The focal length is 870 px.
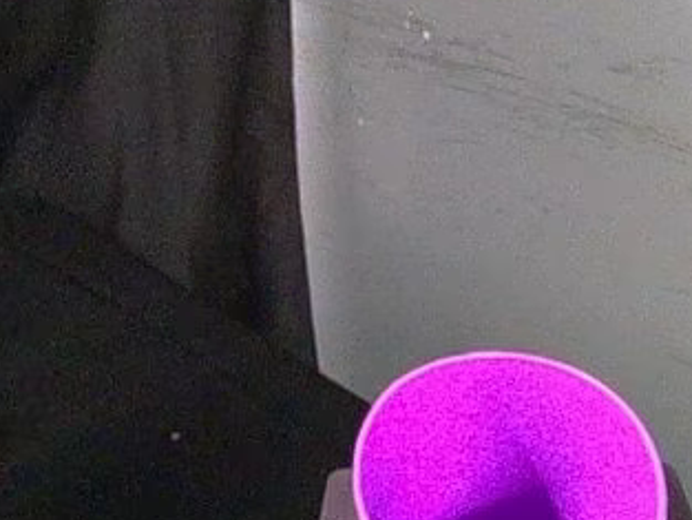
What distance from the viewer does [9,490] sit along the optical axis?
21.31 inches

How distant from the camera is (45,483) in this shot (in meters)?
0.547

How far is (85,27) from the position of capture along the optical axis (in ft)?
2.968

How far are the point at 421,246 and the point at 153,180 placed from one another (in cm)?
30.4

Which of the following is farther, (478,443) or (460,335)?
(460,335)

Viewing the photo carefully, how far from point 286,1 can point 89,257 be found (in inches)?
12.66

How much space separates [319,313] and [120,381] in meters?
0.506

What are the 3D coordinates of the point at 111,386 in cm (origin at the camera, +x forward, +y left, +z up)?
(62.6, 15.8, -8.5)

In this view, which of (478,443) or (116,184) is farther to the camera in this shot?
(116,184)

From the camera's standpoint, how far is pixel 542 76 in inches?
30.02

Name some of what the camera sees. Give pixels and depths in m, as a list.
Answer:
- cup [509, 518]: 0.165 m

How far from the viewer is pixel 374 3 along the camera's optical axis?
88.2 cm

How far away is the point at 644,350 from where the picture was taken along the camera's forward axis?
77.8cm

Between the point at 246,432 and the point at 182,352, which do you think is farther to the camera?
the point at 182,352

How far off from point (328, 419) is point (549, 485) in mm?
437

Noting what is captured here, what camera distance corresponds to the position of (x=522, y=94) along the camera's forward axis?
2.576ft

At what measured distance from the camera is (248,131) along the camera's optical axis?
36.66 inches

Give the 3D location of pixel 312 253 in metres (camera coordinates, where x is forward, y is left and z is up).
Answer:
(1.091, 0.038, 0.010)
